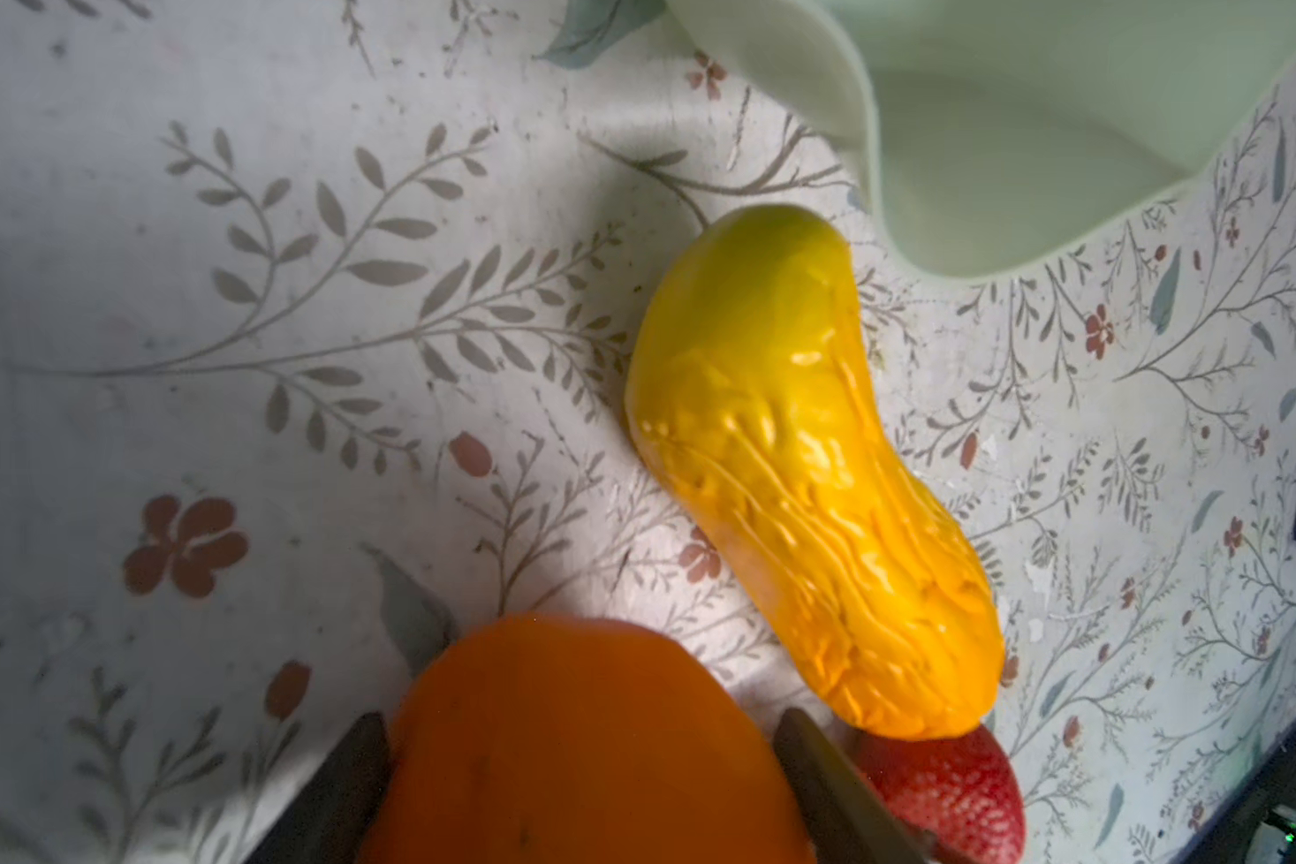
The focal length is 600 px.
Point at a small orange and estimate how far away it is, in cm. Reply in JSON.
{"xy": [591, 805], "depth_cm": 7.4}
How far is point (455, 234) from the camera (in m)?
0.11
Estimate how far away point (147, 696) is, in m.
0.10
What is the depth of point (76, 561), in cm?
8.9
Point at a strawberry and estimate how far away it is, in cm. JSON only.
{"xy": [944, 786], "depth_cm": 14.6}
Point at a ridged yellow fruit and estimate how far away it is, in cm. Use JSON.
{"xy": [756, 429], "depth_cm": 9.5}
